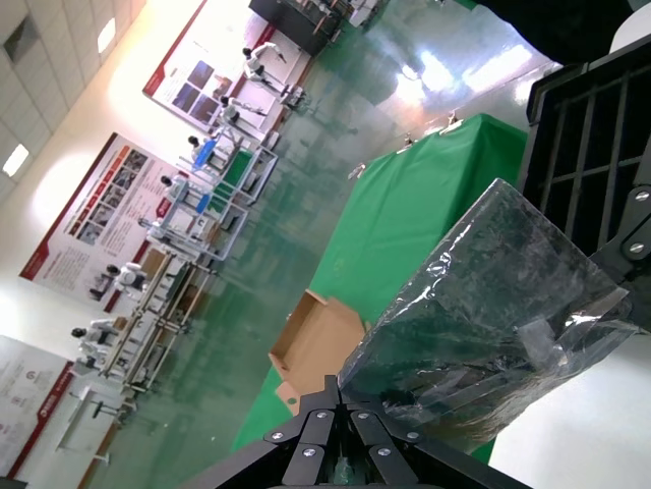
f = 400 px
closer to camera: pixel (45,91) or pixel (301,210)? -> Pixel (301,210).
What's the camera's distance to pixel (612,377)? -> About 0.47 m.
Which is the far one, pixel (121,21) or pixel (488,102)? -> Pixel (121,21).
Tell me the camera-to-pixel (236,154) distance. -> About 6.94 m.
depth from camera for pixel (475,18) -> About 3.66 m.
